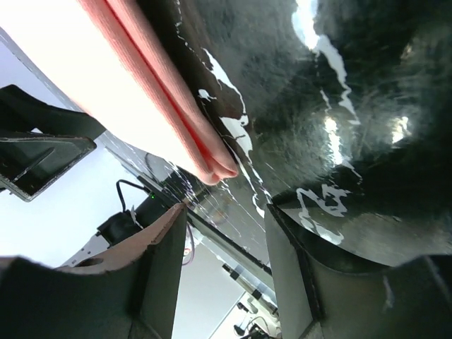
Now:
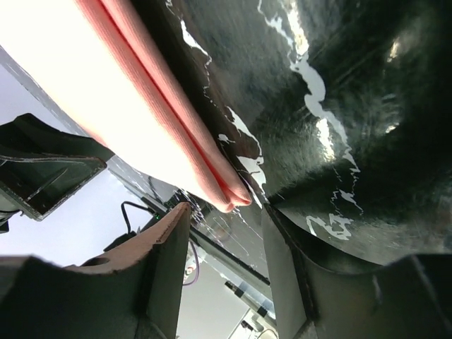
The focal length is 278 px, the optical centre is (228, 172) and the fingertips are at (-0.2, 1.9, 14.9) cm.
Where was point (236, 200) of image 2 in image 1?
[220, 171]
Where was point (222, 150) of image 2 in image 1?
[203, 110]
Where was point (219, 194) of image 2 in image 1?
[201, 163]
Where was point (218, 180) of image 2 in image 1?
[200, 146]
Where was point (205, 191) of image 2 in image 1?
[189, 161]
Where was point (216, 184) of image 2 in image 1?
[198, 152]
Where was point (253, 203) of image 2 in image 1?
[240, 175]
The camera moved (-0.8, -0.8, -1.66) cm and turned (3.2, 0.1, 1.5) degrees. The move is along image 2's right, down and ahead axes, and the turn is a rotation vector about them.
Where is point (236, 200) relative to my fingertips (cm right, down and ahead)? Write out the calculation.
Same point in image 1: (220, 171)
Lens distortion: small
Corrected for the turn = (220, 171) rotated by (-3.2, -0.1, -1.5) degrees = (220, 187)
Disparity in x = 220 - 236 = -16 px
Pixels from centre = 220 - 228 = -8 px
Depth = (focal length * move right - pixels from centre * move ahead) / disparity = (278 * (-0.8) - (-8) * (-1.66)) / (-16) = (-222.4 - 13.28) / (-16) = -235.68 / (-16) = 14.7 cm
Right of the camera = (x - centre x) * depth / focal length = (236 - 228) * 14.7 / 278 = 0.4 cm
Down from the camera = (y - centre y) * depth / focal length = (200 - 172) * 14.7 / 278 = 1.5 cm
Offset = (right, down, depth) - fingertips = (0.4, 1.5, 14.7) - (-0.2, 1.9, 14.9) = (0.6, -0.4, -0.2) cm
Is that point where the fingertips would close? yes
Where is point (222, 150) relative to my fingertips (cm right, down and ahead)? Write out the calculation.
Same point in image 1: (203, 110)
Lens distortion: small
Corrected for the turn = (203, 110) rotated by (-3.2, -0.1, -1.5) degrees = (201, 127)
Disparity in y = 127 - 150 = -23 px
Pixels from centre = 127 - 172 = -45 px
Depth = (focal length * move down - pixels from centre * move ahead) / disparity = (278 * (-0.8) - (-45) * (-1.66)) / (-23) = (-222.4 - 74.7) / (-23) = -297.1 / (-23) = 12.9 cm
Right of the camera = (x - centre x) * depth / focal length = (222 - 228) * 12.9 / 278 = -0.3 cm
Down from the camera = (y - centre y) * depth / focal length = (150 - 172) * 12.9 / 278 = -1.0 cm
Offset = (right, down, depth) - fingertips = (-0.3, -1.0, 12.9) - (-0.2, 1.9, 14.9) = (-0.1, -2.9, -2.0) cm
Is that point where the fingertips would close? no
